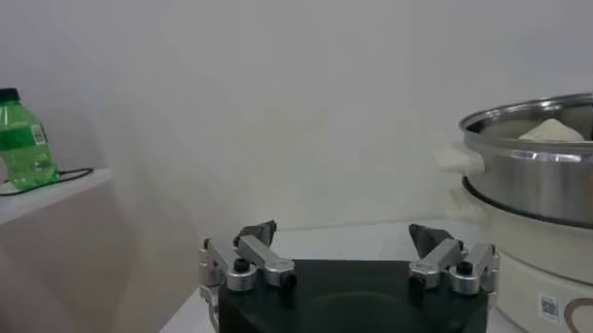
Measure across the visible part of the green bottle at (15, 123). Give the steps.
Physical size ≈ 17.1 cm
Endpoints: (4, 88), (36, 186)
Size in the image = √((36 − 4)² + (186 − 88)²) = 103 px
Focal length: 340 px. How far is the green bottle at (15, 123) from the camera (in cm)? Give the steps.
Depth = focal length × physical size ÷ size in the image = 340 × 17.1 ÷ 103 = 56.4 cm
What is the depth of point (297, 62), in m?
0.646
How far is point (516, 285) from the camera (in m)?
0.341
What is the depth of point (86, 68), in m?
0.729
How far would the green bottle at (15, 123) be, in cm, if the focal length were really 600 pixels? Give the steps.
Depth = focal length × physical size ÷ size in the image = 600 × 17.1 ÷ 103 = 99.6 cm
